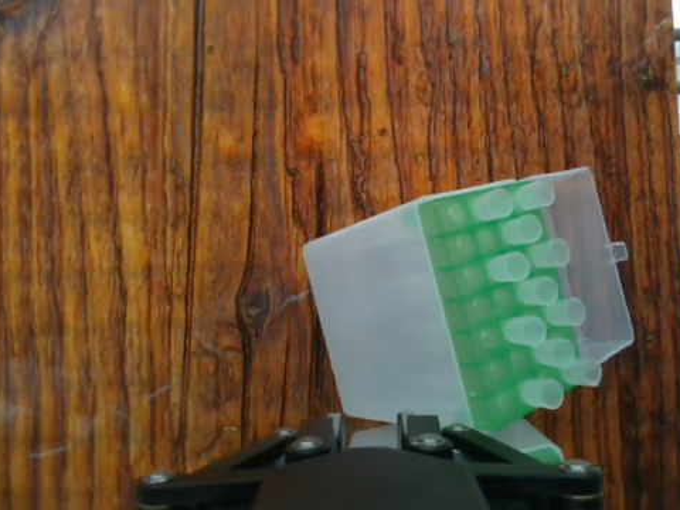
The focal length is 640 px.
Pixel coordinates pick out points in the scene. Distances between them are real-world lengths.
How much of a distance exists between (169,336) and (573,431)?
0.998ft

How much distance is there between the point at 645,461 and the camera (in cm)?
46.0

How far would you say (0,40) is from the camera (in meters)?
0.486

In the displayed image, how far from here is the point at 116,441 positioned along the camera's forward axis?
1.586 ft

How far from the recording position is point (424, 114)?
0.470 m

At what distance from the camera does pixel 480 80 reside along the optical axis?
1.533 ft

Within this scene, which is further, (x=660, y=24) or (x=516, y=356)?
(x=660, y=24)

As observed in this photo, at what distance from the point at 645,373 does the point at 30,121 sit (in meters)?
0.487

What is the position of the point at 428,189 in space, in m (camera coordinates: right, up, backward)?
(0.065, 0.049, -0.469)

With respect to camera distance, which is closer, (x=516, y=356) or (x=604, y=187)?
(x=516, y=356)

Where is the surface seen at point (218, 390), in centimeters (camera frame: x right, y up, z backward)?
(-8.8, -9.9, -47.8)

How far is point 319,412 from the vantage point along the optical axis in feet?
1.552

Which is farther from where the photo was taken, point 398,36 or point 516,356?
point 398,36

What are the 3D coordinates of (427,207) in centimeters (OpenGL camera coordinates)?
(4.4, 2.4, -32.3)

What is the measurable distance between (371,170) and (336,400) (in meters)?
0.172

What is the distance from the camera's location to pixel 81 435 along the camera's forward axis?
485 millimetres

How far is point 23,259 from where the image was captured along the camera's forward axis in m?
0.487

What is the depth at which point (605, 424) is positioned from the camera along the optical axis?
46.2 cm

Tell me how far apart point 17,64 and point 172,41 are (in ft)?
0.374

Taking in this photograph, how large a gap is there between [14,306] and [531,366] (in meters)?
0.372

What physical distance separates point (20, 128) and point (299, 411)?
0.291m
